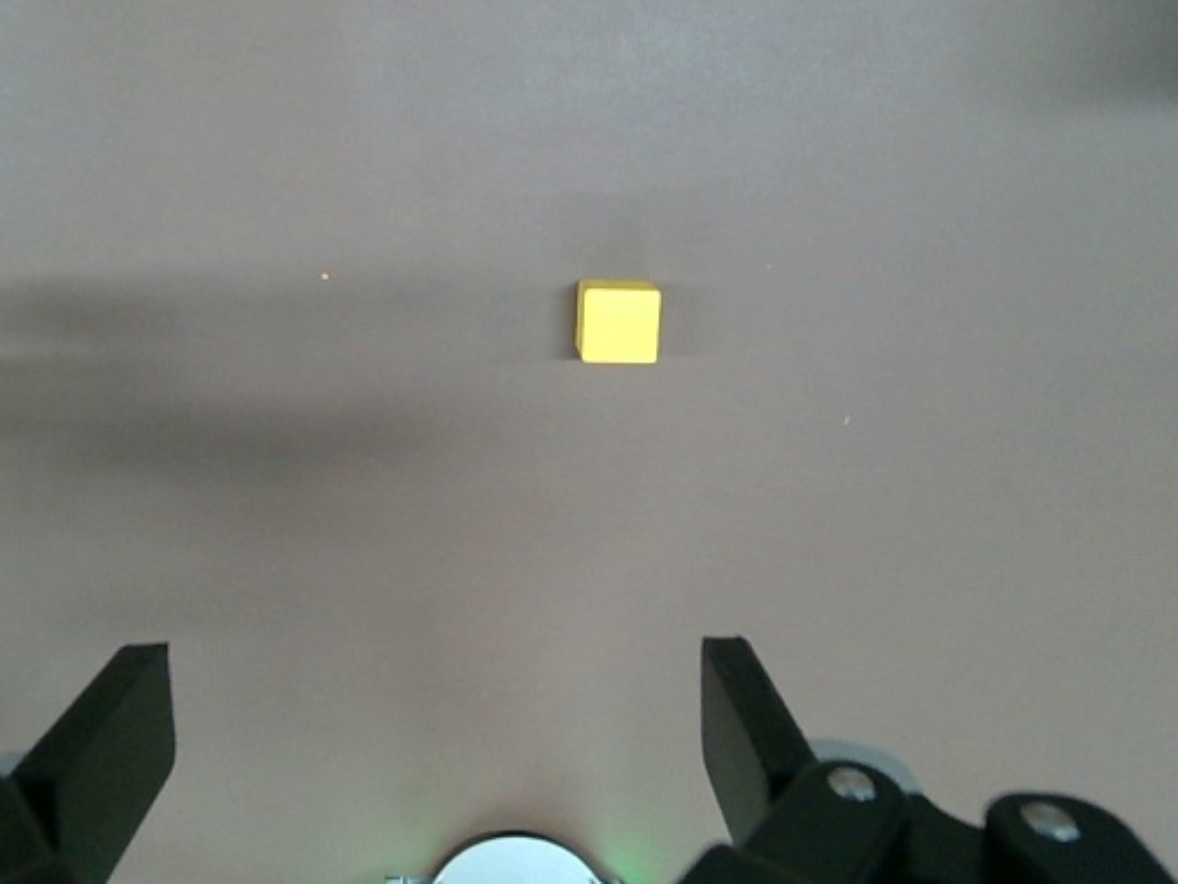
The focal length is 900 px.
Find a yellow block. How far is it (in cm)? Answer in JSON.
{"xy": [618, 331], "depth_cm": 59.5}
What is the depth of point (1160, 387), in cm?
64.9
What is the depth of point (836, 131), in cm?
61.4
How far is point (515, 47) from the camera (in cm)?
60.5
